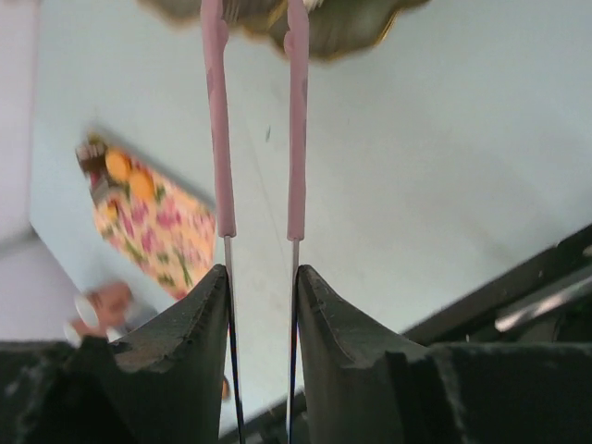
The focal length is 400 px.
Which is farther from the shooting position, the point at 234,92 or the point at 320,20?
the point at 234,92

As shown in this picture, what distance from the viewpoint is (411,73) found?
1.086 feet

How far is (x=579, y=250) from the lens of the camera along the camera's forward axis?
12.40 inches

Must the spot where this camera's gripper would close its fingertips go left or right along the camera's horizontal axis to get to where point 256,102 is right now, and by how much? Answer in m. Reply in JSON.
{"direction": "left", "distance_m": 0.030}

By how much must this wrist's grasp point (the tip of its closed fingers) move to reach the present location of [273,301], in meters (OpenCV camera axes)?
(-0.018, 0.088, 0.385)

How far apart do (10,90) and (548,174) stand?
2.649ft

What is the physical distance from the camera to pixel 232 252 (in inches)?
21.44

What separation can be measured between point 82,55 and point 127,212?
0.252 meters

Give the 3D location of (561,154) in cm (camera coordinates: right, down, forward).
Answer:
(18.8, -4.8, 29.7)

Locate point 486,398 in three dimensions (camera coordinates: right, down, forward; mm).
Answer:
(15, 14, 32)

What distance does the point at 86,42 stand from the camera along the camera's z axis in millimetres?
559

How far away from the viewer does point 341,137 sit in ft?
1.271

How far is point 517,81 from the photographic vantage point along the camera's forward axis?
295 millimetres

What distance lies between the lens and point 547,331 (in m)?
0.333

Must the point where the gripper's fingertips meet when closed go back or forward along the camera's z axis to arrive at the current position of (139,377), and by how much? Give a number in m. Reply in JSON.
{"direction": "back", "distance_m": 0.105}

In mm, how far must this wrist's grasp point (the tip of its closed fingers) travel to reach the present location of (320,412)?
69

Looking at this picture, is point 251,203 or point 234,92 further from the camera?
point 251,203

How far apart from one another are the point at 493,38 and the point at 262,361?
1.637 ft

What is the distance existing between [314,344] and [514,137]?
0.281 metres

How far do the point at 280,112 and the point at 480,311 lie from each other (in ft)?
0.893

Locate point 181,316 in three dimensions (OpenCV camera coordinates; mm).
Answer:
(-27, 22, 90)

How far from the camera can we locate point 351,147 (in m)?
0.386

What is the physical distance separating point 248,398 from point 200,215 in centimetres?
33.2

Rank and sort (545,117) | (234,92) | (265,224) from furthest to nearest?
1. (265,224)
2. (234,92)
3. (545,117)

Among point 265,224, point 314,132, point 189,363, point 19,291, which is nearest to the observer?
point 189,363

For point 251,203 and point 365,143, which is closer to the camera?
point 365,143

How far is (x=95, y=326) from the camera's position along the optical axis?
0.743 m
